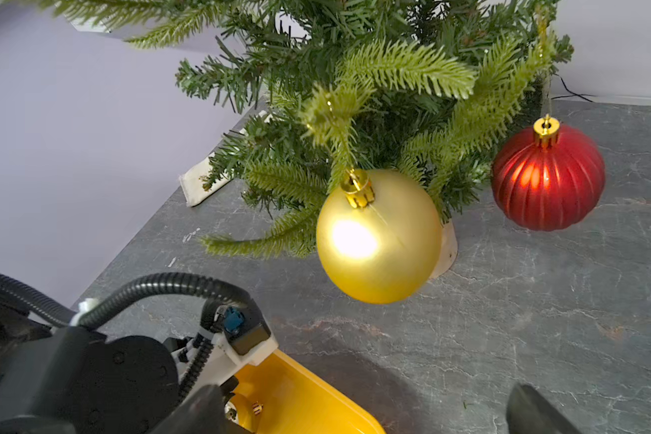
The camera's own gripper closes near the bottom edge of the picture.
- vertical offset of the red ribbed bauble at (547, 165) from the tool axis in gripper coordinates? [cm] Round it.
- up by 3 cm
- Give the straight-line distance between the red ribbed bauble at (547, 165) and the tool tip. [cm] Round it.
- 14 cm
